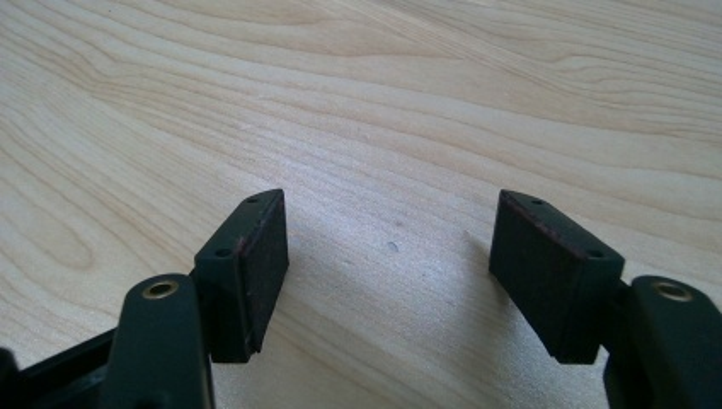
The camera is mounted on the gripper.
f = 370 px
1. Distance from camera: which is greater, the surface at column 418, row 123 or the surface at column 113, row 321?
The surface at column 418, row 123.
2. Distance from camera: which is greater, the surface at column 588, row 339 or the surface at column 513, row 179?
The surface at column 513, row 179.
3. Distance from camera: which is greater, the surface at column 355, row 145 or the surface at column 615, row 307?
The surface at column 355, row 145.
